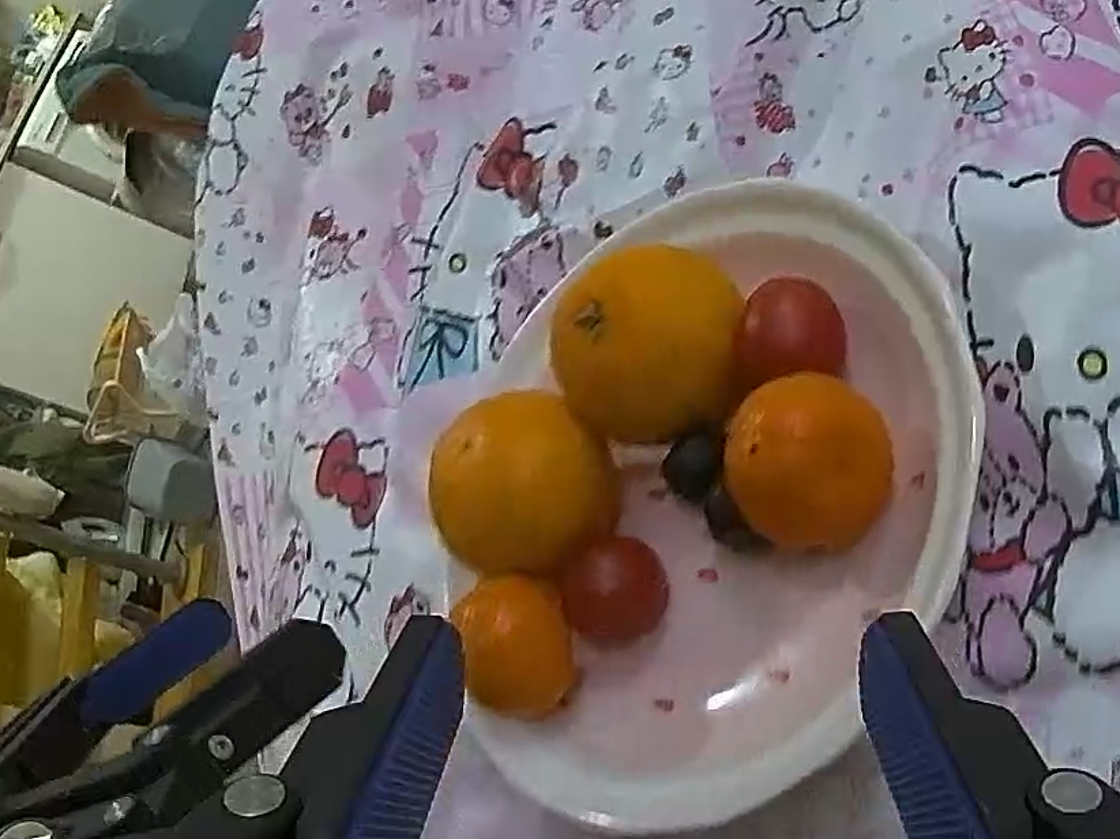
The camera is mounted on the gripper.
Does the orange near [810, 462] have a width larger than 2 cm?
A) No B) Yes
Answer:
B
Which side is the orange near [810, 462] on compared to the red tomato near [612, 584] in the image, right or left?
A) left B) right
Answer:
B
Is the red tomato near [612, 584] narrow enough for the fingers, given they open to 2 cm?
A) Yes B) No
Answer:
B
What camera-frame translation would place the orange near [810, 462] exactly where the plate near [703, 719] is (left/right, up/down, forward/back)?
A) left: 2.4 cm, up: 7.4 cm and forward: 2.6 cm B) right: 2.4 cm, down: 7.4 cm and forward: 2.6 cm C) right: 2.4 cm, up: 7.4 cm and forward: 2.6 cm D) left: 2.4 cm, down: 7.4 cm and forward: 2.6 cm
Answer:
D
